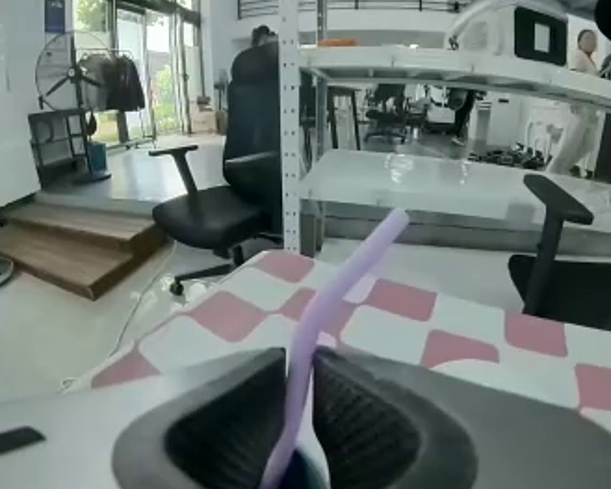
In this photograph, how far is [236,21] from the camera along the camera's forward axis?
16.523 feet

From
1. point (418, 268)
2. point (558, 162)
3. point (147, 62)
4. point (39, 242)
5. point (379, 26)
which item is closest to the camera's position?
point (418, 268)

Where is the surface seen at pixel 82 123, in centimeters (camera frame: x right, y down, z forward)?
(-234.2, -121.3, 229.4)

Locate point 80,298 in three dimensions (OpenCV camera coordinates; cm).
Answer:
(-122.2, 32.3, 129.2)

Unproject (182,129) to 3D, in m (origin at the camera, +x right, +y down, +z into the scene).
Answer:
(-2.402, -2.217, 4.912)

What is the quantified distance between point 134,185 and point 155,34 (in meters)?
3.79

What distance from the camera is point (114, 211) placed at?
5.914ft

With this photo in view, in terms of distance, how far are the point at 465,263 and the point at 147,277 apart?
5.531ft

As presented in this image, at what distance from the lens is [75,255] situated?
145.9cm

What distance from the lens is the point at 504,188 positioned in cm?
79.1

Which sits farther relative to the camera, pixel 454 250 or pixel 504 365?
pixel 454 250

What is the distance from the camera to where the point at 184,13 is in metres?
4.16

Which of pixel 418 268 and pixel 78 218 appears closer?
pixel 418 268

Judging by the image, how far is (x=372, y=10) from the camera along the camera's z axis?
479.3 centimetres

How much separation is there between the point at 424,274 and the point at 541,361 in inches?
38.76

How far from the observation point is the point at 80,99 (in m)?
2.18

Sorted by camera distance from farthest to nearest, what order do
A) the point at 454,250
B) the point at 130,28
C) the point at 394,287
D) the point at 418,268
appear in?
the point at 130,28 → the point at 454,250 → the point at 418,268 → the point at 394,287

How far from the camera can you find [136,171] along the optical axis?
8.211 ft

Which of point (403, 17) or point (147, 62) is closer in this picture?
point (147, 62)

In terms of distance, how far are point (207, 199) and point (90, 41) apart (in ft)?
12.93

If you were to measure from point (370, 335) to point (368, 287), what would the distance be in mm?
86

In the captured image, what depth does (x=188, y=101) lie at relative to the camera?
469.8 centimetres

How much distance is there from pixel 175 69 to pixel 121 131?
1701 mm
